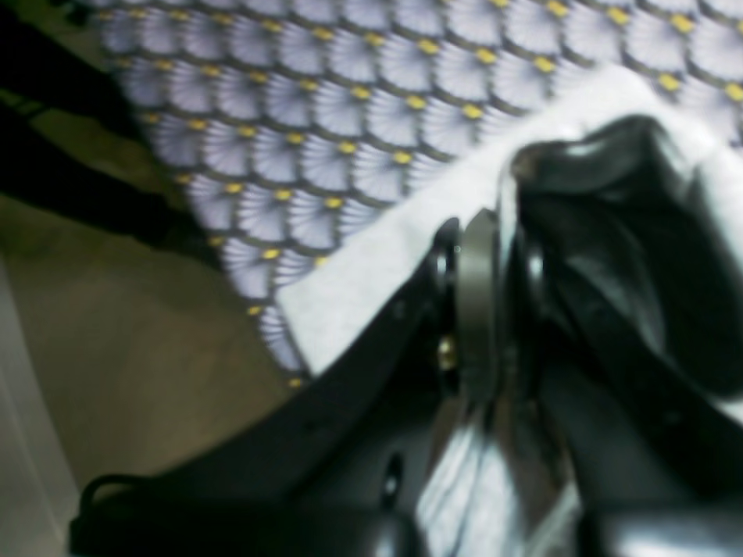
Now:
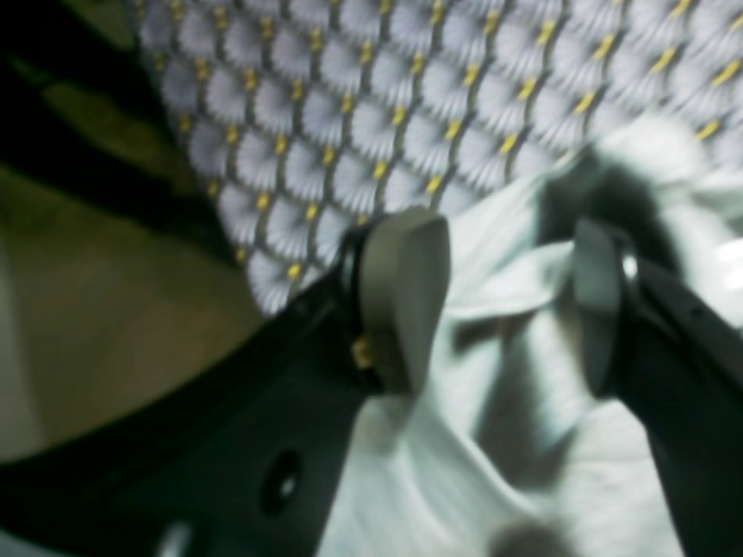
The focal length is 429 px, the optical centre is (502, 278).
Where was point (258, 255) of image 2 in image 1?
[232, 247]
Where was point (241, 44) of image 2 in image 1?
[201, 42]
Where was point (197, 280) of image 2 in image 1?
[198, 292]
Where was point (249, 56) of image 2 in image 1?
[209, 53]
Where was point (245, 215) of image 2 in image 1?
[218, 209]
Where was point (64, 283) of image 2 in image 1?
[70, 304]
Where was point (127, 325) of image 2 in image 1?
[134, 341]
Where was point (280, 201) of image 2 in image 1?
[250, 192]
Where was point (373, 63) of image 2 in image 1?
[331, 48]
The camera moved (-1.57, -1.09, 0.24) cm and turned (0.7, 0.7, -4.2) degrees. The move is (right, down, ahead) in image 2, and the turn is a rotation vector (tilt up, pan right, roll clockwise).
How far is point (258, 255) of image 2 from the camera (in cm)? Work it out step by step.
In image 1: (232, 247)
Lens distortion: small
Without the rotation = (232, 247) rotated by (-0.7, -0.7, 4.2) degrees = (228, 232)
Parallax in x = 228 - 258 = -30 px
Pixels from centre = 228 - 502 = -274 px
Depth = (focal length * move right - pixels from centre * move ahead) / parallax = (429 * (-1.57) - (-274) * 0.24) / (-30) = (-673.53 - (-65.76)) / (-30) = -607.77 / (-30) = 20.3 cm
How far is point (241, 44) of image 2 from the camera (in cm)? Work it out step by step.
In image 1: (201, 42)
Lens distortion: small
Without the rotation = (201, 42) rotated by (-0.7, -0.7, 4.2) degrees = (213, 25)
Parallax in x = 213 - 241 = -28 px
Pixels from centre = 213 - 502 = -289 px
Depth = (focal length * move right - pixels from centre * move ahead) / parallax = (429 * (-1.57) - (-289) * 0.24) / (-28) = (-673.53 - (-69.36)) / (-28) = -604.17 / (-28) = 21.6 cm
